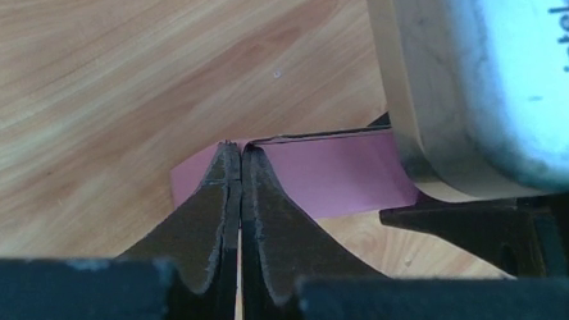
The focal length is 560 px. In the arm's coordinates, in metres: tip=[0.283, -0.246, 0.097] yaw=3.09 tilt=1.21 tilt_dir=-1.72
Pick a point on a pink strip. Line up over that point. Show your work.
Pink strip: pixel (338, 172)
Going straight down, the gripper lands at: (187, 196)
Gap right in the image: about 0.030 m
Gap up in the image: about -0.002 m
Image right, in the arm's axes = (cos(yaw), sin(yaw)) = (cos(3.09), sin(3.09)) = (-0.999, 0.052)
Image up, in the arm's axes = (-sin(yaw), cos(yaw)) = (-0.052, -0.999)
Move = gap right * image right + gap up * image up = 0.030 * (-0.999, 0.052) + (-0.002) * (-0.052, -0.999) = (-0.030, 0.004) m
Target = tip + move = (0.283, -0.246) + (-0.030, 0.004) = (0.253, -0.242) m
Distance to move = sqrt((-0.030)^2 + 0.004^2) = 0.030 m
Already lined up (within 0.02 m)? 0.030 >= 0.02, so no
